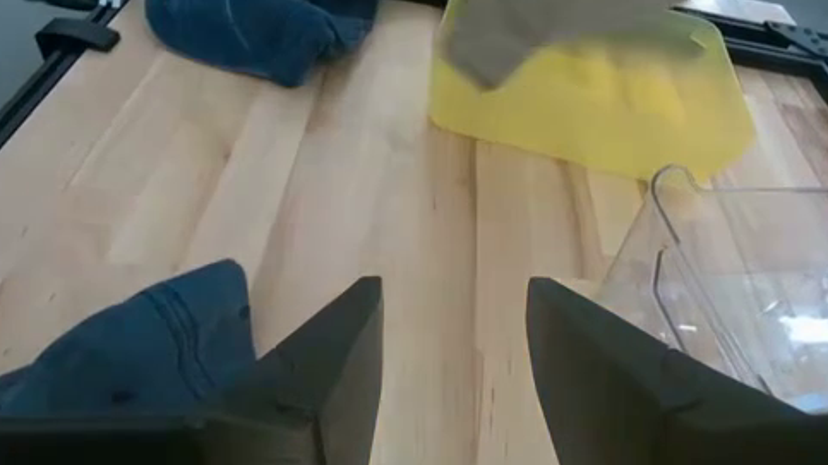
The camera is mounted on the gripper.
Checking: how far is the yellow bin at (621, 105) from my camera right now? (Unit: mm)
Answer:
413
How far must the arm move sideways so the gripper is aligned with the yellow bin? (Unit: mm)
Answer:
144 to the right
Tell me the sideways distance I'd have to cover to line up with the blue cloth at (266, 16). (Unit: mm)
Answer:
131 to the left
Camera distance of the blue cloth at (266, 16)? (Unit: mm)
Answer:
457
On the wrist camera, does the arm need to shift up or down to be pointed dead at the blue cloth at (266, 16)?
Answer:
up
